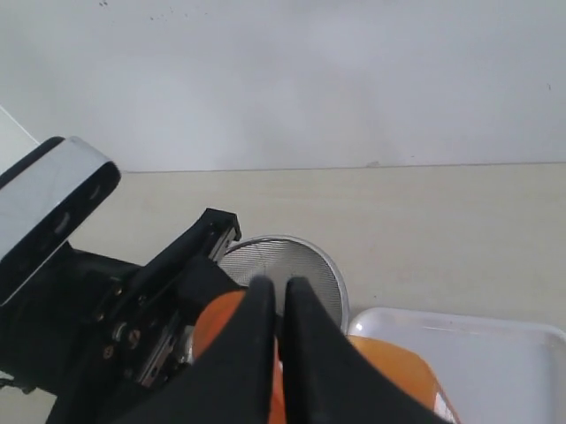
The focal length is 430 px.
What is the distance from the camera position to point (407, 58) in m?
0.465

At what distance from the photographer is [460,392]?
36.6 centimetres

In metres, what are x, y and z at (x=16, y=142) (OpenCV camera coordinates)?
(-0.600, -0.115, 0.995)

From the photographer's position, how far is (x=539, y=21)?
38.5cm

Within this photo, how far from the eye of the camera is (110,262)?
0.214 m

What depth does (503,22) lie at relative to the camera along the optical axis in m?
0.397

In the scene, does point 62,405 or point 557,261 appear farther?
point 557,261

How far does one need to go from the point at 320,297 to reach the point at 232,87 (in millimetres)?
318

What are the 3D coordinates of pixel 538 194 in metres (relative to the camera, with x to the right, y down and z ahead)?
(0.276, 0.002, 0.472)

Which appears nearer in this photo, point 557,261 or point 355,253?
point 557,261

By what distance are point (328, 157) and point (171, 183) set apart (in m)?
0.353

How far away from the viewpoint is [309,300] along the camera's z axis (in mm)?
101

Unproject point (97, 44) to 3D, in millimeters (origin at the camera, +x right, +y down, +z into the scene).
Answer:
(-275, -223, 658)

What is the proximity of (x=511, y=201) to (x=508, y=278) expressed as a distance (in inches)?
3.97

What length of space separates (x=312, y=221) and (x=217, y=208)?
193mm

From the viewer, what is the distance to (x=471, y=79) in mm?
454

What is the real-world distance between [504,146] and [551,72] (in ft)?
0.346

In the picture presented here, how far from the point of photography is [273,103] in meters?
0.599

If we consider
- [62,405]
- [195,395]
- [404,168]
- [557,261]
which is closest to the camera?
[195,395]

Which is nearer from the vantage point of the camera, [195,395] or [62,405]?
[195,395]

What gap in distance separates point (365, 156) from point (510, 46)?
9.21 inches

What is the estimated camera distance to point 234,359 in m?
0.077

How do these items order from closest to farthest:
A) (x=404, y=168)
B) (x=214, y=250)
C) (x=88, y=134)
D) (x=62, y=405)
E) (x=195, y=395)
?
(x=195, y=395) → (x=62, y=405) → (x=214, y=250) → (x=404, y=168) → (x=88, y=134)
